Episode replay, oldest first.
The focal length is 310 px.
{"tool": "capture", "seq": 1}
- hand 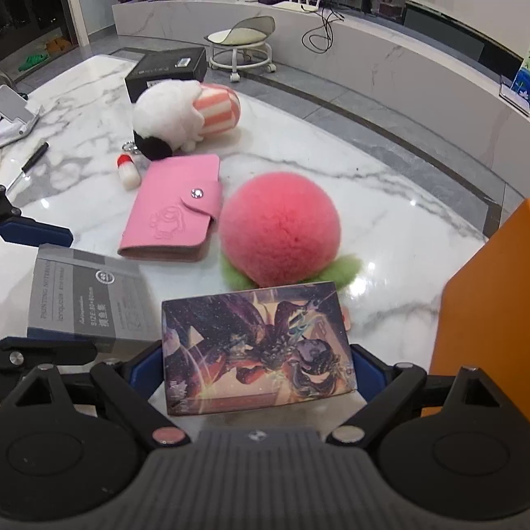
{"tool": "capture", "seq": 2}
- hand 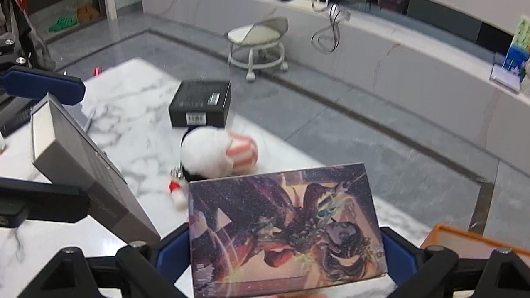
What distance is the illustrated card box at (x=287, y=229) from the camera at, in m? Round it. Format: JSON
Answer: {"answer_m": 0.12}
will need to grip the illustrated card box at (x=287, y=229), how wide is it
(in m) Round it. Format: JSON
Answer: {"answer_m": 0.05}
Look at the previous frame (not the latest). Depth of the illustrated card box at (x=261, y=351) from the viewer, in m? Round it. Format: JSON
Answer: {"answer_m": 0.12}
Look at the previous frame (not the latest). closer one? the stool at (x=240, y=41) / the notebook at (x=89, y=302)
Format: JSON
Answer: {"answer": "notebook"}
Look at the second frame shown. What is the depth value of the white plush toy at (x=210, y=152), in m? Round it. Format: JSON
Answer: {"answer_m": 0.42}
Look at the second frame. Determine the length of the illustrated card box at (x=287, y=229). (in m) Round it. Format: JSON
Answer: {"answer_m": 0.07}
